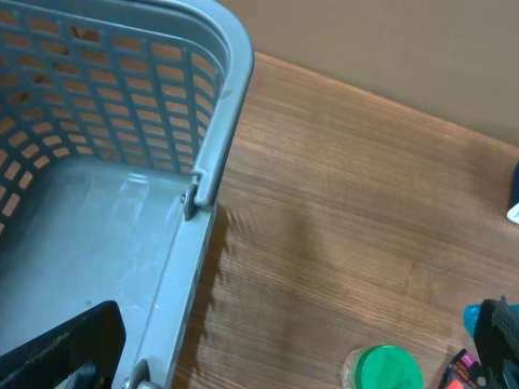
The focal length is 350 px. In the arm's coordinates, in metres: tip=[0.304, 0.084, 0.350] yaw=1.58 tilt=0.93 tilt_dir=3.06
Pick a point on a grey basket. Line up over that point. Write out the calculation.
Grey basket: at (102, 81)
Spot straight below the gripper: (260, 359)
Offset right in the image ≈ -0.172 m
Offset up in the image ≈ 0.236 m
Image right, in the arm's axes = (cos(yaw), sin(yaw)) = (cos(1.58), sin(1.58)) = (-0.009, 1.000)
Image up, in the arm's axes = (-sin(yaw), cos(yaw)) = (-1.000, -0.009)
Move = offset right × image right + offset up × image up = -0.172 × (-0.009, 1.000) + 0.236 × (-1.000, -0.009) = (-0.234, -0.174) m
New position = tip + move = (0.304, 0.084) + (-0.234, -0.174) = (0.070, -0.090) m
Length of the move = √((-0.234)² + (-0.174)²) = 0.292 m
Lined up to begin with (within 0.02 m)? 0.292 ≥ 0.02, so no
